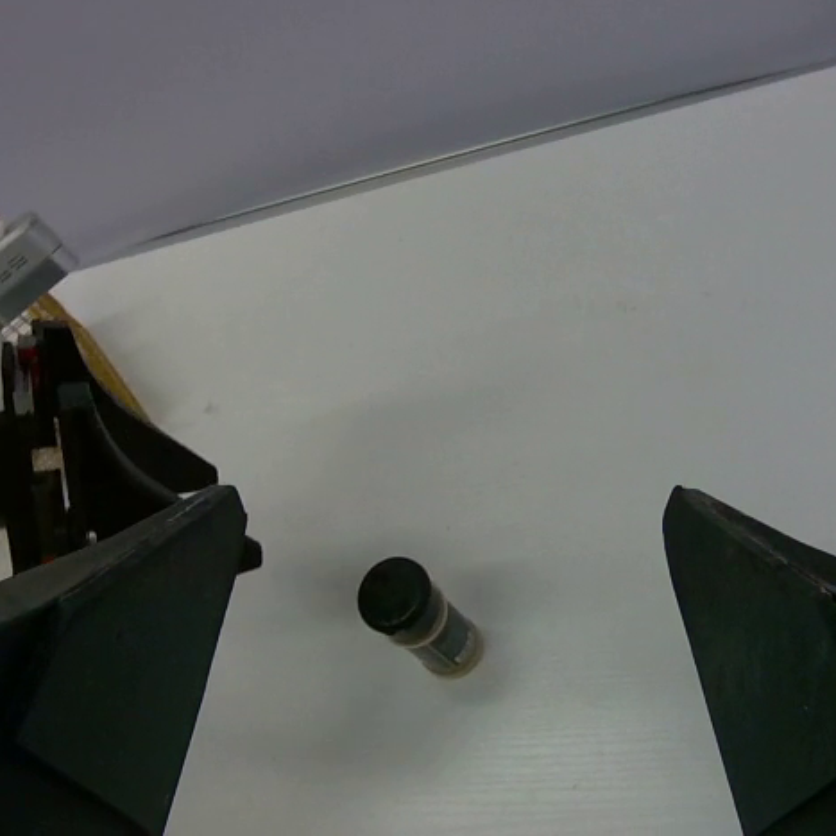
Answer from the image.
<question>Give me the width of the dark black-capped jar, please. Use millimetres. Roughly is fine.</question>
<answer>~35 millimeters</answer>
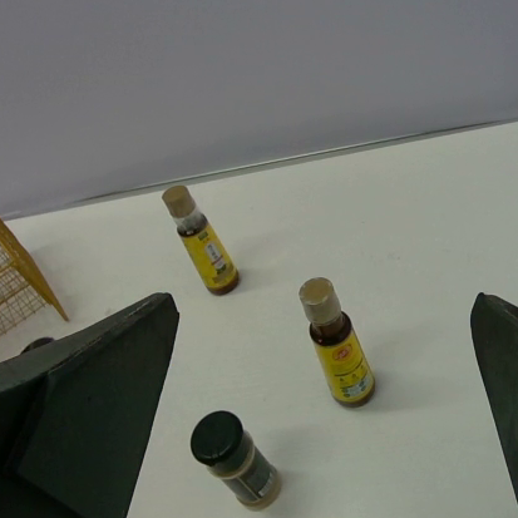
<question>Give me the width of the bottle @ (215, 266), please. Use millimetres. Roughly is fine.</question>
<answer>~36 millimeters</answer>
